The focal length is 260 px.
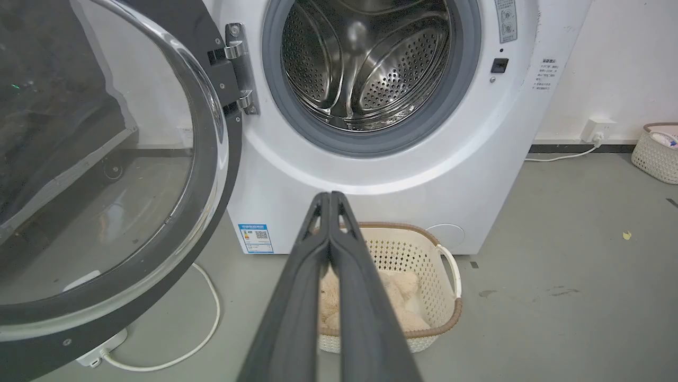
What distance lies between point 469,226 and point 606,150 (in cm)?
101.4

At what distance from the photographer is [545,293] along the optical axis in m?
0.601

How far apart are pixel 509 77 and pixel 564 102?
80.9 cm

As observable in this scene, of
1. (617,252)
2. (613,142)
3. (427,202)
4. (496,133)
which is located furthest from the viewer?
(613,142)

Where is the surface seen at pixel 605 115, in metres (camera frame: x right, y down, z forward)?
(1.068, -0.276, 0.972)

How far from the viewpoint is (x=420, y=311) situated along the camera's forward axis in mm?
559

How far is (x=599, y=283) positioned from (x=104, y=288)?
38.28 inches

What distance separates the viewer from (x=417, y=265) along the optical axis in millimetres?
591

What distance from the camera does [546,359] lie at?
487 mm

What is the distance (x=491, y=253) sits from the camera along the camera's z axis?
699 millimetres

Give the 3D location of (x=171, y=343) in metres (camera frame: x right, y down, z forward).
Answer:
(-0.353, 0.337, 0.537)

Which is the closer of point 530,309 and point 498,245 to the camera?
point 530,309

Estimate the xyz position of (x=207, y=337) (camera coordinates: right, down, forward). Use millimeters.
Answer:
(-274, 324, 541)

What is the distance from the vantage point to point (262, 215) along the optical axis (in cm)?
58.7

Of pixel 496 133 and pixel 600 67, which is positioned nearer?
pixel 496 133

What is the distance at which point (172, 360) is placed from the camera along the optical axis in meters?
0.510

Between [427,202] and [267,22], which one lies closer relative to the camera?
[267,22]

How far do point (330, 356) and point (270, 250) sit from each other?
0.282 metres

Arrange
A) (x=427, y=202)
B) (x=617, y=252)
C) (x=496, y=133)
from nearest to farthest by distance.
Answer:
1. (x=496, y=133)
2. (x=427, y=202)
3. (x=617, y=252)

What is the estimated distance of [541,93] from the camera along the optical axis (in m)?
0.402

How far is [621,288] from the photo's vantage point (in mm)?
595

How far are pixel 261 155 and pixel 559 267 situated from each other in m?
0.790

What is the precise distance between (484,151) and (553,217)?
1.808 ft
